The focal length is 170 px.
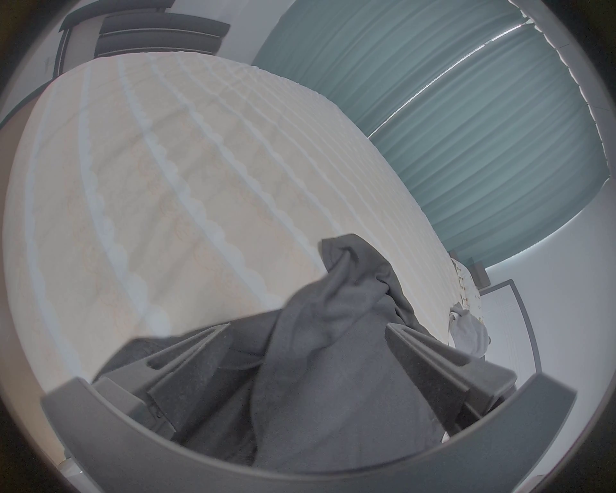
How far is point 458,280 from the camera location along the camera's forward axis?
921 mm

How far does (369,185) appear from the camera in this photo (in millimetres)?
441

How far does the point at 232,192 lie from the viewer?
0.16 m

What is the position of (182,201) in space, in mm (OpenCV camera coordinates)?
(-113, -41, 127)

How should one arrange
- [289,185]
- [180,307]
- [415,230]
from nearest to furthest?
1. [180,307]
2. [289,185]
3. [415,230]

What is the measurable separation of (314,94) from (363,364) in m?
1.15

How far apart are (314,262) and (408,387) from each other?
262 mm

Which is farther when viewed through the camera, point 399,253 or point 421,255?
point 421,255

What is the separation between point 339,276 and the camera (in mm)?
181

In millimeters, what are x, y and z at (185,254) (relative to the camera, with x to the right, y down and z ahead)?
(-96, 6, 114)

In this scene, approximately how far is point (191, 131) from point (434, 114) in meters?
1.60

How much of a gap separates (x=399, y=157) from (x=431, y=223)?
0.67 metres

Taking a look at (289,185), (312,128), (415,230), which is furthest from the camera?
(415,230)

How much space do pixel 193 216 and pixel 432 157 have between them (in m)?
1.62

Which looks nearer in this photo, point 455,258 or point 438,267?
point 438,267

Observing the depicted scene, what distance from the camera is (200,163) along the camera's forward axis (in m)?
0.15

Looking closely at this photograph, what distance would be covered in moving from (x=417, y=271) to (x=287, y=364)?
1.410 feet

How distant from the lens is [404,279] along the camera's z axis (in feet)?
1.06

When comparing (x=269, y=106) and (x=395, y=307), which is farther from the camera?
(x=269, y=106)

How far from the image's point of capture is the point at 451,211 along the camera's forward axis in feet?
3.85

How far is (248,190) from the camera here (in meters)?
0.18

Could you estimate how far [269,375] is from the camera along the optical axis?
103 mm

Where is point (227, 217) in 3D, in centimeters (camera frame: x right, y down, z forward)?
(-7.6, -2.8, 14.9)
